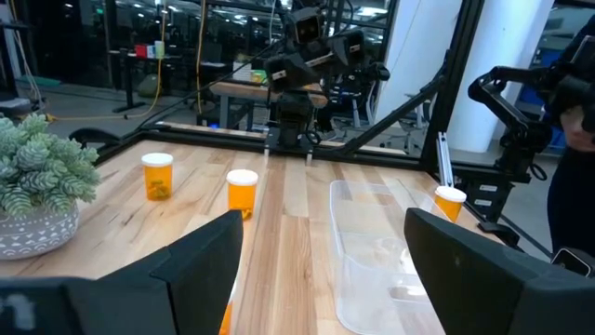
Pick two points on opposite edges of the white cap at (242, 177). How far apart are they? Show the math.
Real size ≈ 4.7 cm
Edge pixels: (227, 177), (257, 177)
Size in pixels = 257 − 227 = 30 px
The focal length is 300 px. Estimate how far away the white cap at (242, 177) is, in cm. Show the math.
Distance = focal length × real size ÷ size in pixels = 300 × 4.7 ÷ 30 = 47.0 cm
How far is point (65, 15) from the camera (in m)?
3.562
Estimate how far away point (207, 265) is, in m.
0.076
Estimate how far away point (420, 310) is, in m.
0.335
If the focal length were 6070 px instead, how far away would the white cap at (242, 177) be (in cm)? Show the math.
Distance = focal length × real size ÷ size in pixels = 6070 × 4.7 ÷ 30 = 951.0 cm
